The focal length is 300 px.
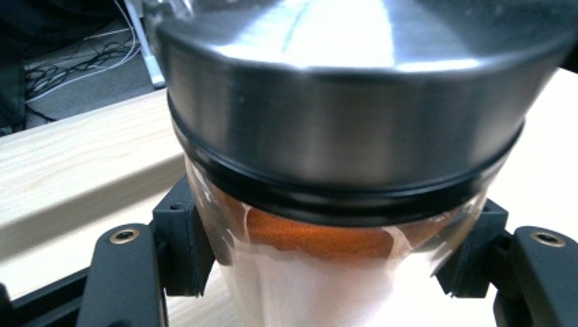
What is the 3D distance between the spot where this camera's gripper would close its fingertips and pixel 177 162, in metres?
0.24

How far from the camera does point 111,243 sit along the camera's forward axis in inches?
2.60

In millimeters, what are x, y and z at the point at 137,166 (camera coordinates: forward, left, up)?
(312, 161, -3)

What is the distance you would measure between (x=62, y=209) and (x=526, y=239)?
338 mm

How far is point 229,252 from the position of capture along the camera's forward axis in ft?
0.24

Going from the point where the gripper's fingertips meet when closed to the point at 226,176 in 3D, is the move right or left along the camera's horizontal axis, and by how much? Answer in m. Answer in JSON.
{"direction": "left", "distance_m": 0.021}

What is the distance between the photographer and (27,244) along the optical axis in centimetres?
24.9

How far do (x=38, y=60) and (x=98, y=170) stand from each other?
85.76 inches

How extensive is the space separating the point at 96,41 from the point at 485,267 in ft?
8.25

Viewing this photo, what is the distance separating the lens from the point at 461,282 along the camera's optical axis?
78mm

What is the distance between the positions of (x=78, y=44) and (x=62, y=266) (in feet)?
7.47

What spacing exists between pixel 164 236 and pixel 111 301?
0.02 metres

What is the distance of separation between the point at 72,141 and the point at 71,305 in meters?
0.35

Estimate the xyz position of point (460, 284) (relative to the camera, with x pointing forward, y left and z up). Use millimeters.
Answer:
(78, -45, -32)

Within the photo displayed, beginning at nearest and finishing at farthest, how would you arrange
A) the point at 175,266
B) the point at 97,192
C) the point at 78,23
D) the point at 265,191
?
the point at 265,191
the point at 175,266
the point at 97,192
the point at 78,23

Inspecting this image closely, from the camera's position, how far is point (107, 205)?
10.90 inches

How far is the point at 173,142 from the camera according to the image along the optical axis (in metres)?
0.34

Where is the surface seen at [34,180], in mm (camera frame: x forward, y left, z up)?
(300, 260, -17)

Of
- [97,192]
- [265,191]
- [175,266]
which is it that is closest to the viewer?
[265,191]

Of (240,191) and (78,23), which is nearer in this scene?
(240,191)

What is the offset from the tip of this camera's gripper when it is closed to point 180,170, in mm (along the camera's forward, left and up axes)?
(193, 122, 0)

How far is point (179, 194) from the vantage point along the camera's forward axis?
83mm

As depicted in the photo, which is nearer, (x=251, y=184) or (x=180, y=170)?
(x=251, y=184)

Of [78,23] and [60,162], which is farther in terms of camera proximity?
[78,23]

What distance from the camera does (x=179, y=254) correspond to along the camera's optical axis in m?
0.08

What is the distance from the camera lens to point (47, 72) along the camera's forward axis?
1.85 meters

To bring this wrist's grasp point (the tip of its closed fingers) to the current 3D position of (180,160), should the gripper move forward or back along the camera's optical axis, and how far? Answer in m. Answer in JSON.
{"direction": "forward", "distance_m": 0.205}
